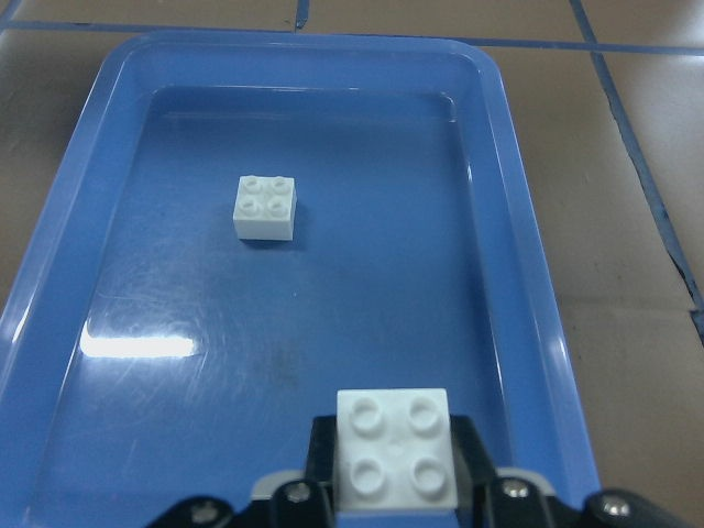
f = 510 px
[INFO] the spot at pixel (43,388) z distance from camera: 24 centimetres
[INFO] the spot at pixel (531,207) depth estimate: 28 centimetres
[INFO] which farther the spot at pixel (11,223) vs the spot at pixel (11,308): the spot at pixel (11,223)
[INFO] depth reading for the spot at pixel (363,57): 36 centimetres
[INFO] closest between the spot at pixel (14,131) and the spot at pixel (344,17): the spot at pixel (14,131)
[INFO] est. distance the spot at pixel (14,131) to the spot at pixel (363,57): 24 centimetres
